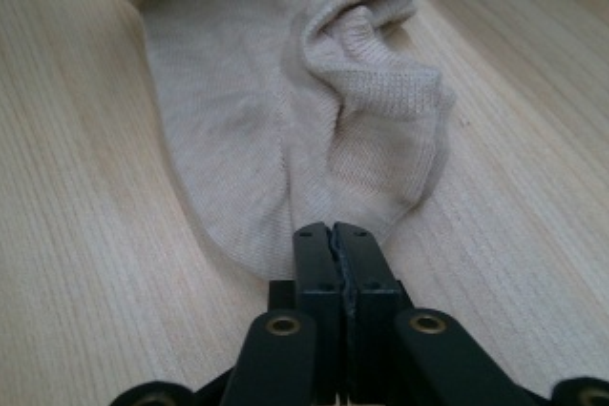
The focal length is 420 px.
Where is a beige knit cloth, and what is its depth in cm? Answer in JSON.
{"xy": [306, 113], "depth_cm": 11.0}
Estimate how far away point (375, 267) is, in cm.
7.0
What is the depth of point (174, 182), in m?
0.124
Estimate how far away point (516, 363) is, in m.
0.103
